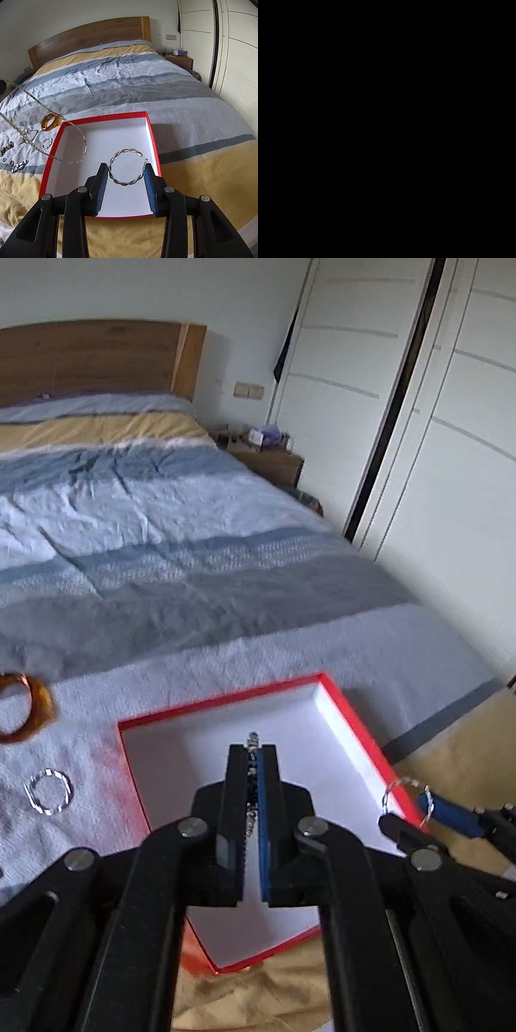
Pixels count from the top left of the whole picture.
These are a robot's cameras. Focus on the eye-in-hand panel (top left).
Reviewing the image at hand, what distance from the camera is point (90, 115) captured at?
331 millimetres

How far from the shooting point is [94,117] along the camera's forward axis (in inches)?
10.56

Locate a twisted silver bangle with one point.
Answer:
(126,167)

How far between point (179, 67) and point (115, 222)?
2.592 ft

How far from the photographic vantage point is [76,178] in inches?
8.14

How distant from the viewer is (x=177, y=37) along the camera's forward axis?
1.38 metres

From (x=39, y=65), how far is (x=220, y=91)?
8.079 feet

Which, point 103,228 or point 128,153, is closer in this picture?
point 103,228

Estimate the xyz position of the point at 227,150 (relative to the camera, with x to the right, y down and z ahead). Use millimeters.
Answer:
(222, 44, 206)

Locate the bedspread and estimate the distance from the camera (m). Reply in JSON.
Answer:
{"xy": [123, 79], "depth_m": 0.526}

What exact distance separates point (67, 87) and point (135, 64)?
0.46m

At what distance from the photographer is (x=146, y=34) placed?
1.29 meters

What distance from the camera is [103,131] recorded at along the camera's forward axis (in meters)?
0.28

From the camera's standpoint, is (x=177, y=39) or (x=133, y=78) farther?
(x=177, y=39)

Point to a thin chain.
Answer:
(43,107)

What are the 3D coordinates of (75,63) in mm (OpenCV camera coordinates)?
(-556, -703, 1064)

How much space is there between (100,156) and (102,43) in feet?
5.50

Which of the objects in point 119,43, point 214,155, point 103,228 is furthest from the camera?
point 119,43

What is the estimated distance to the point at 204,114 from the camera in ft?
0.97

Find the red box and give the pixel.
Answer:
[150, 137]

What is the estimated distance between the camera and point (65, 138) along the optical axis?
0.865ft
